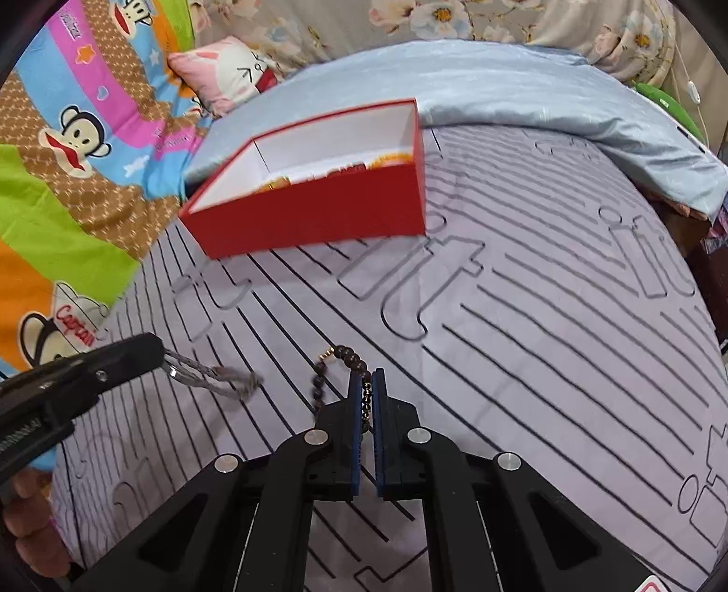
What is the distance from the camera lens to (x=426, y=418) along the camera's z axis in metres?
0.144

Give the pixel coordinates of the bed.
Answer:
(552, 322)

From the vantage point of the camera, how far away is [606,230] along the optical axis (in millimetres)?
179

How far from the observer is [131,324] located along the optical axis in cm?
26.3

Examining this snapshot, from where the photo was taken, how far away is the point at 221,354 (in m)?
0.206

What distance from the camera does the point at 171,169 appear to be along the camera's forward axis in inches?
17.86

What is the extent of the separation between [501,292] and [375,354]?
92 millimetres

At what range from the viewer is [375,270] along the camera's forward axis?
21.5 centimetres

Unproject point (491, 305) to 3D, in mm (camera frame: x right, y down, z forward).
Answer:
(82, 6, 173)

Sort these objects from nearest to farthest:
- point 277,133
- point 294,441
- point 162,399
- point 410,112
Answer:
point 294,441 → point 162,399 → point 410,112 → point 277,133

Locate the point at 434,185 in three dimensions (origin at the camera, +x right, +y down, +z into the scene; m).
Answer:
(0.068, -0.109, 0.264)

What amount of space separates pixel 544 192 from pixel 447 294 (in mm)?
155

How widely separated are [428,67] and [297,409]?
77.1cm

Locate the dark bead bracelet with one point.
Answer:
(350,357)

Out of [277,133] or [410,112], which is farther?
[277,133]

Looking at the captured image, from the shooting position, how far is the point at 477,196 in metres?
0.238

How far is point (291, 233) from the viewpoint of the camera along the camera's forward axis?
0.242 m

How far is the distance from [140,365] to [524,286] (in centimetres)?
22.9

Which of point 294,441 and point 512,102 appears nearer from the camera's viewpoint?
point 294,441
